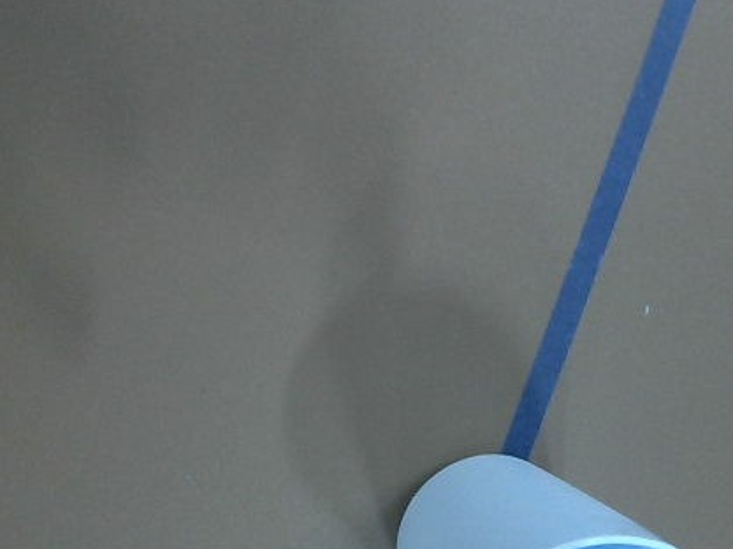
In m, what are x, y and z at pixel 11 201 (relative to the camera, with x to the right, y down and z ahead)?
(-0.096, -0.020, 0.226)

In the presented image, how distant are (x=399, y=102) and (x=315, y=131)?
0.026 metres

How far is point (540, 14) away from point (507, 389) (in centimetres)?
11.6

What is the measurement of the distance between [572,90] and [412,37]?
2.06 inches

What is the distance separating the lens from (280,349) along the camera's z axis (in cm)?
24.4

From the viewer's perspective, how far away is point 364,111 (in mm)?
238

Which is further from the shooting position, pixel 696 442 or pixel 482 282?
pixel 696 442

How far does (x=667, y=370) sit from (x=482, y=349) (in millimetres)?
65

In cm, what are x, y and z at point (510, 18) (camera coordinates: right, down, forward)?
(4.3, -7.6, 24.1)

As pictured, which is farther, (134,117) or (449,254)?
(449,254)

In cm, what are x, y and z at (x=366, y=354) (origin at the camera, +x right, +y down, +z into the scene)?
(0.0, 2.4, 24.9)

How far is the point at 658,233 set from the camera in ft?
0.850

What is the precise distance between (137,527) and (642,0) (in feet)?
0.721

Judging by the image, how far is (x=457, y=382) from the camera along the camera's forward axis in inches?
10.03

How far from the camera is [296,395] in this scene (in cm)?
24.7

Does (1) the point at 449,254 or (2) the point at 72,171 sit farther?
(1) the point at 449,254

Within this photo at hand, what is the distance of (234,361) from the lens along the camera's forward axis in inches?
9.54

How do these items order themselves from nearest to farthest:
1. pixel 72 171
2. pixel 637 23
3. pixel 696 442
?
pixel 72 171 < pixel 637 23 < pixel 696 442

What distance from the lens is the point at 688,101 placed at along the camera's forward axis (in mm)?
254

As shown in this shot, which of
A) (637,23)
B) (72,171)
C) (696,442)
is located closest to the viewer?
(72,171)

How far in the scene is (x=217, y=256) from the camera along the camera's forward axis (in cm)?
23.7

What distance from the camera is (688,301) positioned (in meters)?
0.264

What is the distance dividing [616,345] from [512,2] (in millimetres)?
113
